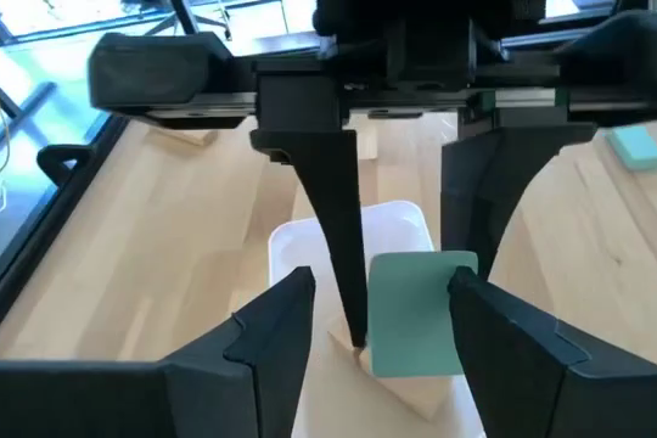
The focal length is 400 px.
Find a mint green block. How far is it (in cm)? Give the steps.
Pixel: (410, 327)
Endpoints: (421, 375), (423, 252)
Apparent span = sqrt((423 - 421)**2 + (375 - 252)**2) = 123 px
Real span ~ 3.9 cm
Depth = focal length * real span / apparent span = 400 * 3.9 / 123 = 12.7 cm
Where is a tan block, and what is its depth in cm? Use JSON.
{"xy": [421, 393], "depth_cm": 27.1}
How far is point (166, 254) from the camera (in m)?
0.428
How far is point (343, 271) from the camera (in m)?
0.136
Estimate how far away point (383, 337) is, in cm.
12.3
